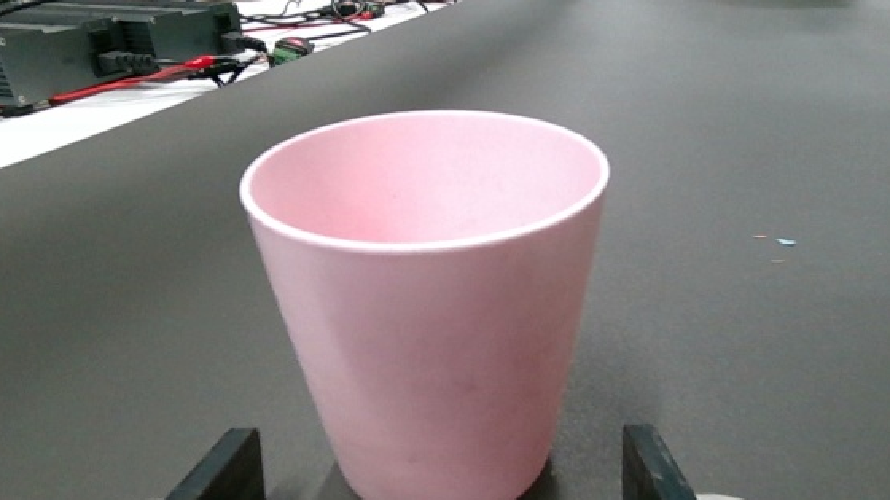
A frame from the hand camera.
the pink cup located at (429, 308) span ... 10 centimeters
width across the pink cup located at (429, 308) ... 6 centimeters
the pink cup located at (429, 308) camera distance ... 10 centimeters
